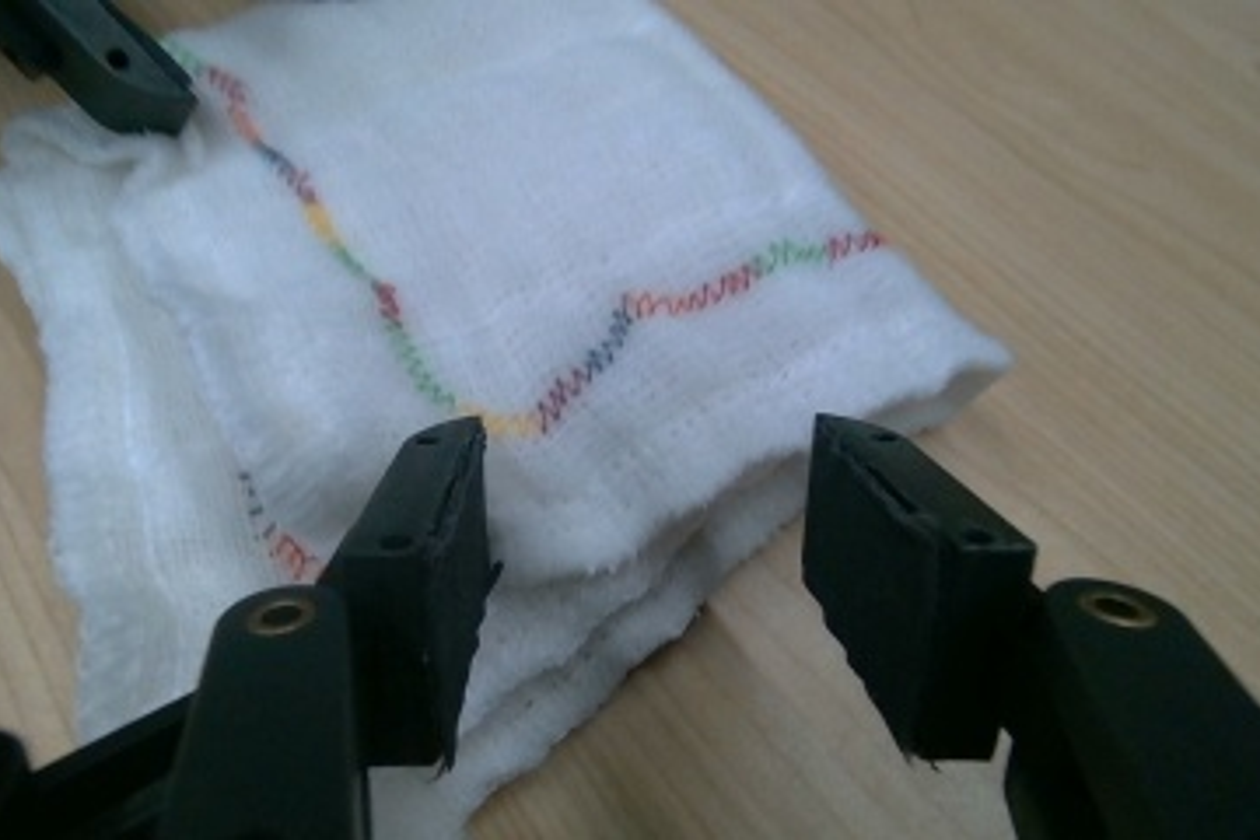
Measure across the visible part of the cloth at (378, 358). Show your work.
True size ≈ 13.2 cm
Endpoints: (83, 614), (721, 63)
Apparent size = √((721 - 83)² + (614 - 63)²) = 843 px
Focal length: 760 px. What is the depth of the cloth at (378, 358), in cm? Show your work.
Depth = focal length · true size / apparent size = 760 · 13.2 / 843 = 11.9 cm
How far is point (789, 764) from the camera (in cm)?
11.5
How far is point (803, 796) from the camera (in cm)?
11.3
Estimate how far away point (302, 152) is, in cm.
13.3
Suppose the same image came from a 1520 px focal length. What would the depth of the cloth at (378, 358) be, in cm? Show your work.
Depth = focal length · true size / apparent size = 1520 · 13.2 / 843 = 23.8 cm
